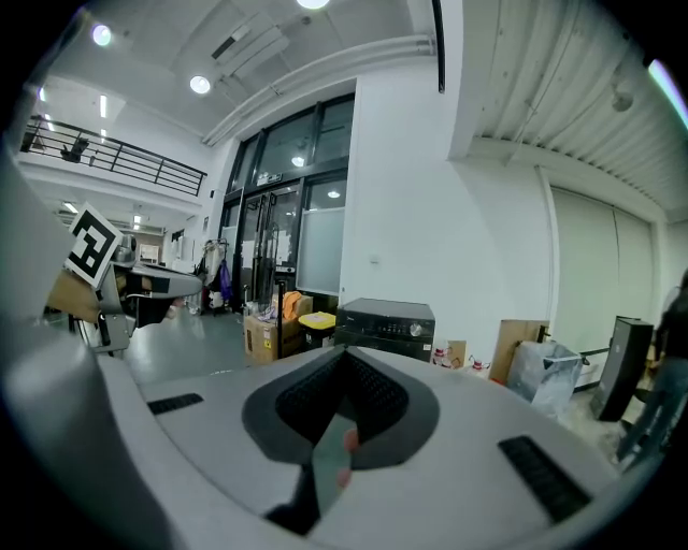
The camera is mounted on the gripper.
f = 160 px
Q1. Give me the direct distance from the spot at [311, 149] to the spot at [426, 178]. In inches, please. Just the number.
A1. 86.8

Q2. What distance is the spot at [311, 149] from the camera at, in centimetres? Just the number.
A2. 256.7

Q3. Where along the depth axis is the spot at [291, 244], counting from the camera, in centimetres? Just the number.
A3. 249.5

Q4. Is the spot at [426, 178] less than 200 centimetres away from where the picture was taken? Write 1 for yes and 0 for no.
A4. 1

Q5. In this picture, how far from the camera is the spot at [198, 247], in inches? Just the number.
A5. 138.1

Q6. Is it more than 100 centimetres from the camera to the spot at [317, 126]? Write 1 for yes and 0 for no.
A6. 1

